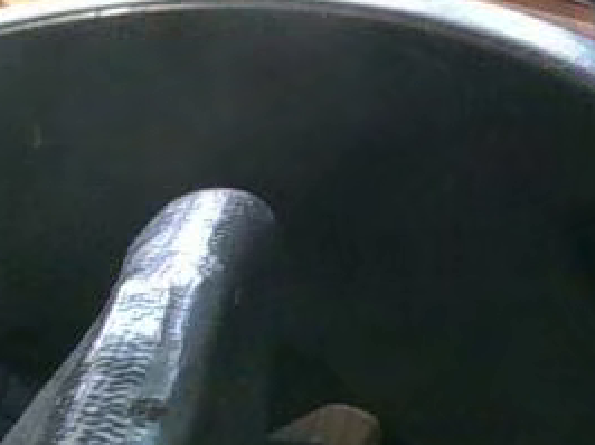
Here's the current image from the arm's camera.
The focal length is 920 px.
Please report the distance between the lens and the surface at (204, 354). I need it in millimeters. It's 71 mm away.
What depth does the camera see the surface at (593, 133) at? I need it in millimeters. Its depth is about 141 mm.
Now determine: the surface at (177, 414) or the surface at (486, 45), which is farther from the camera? The surface at (486, 45) sits farther back.
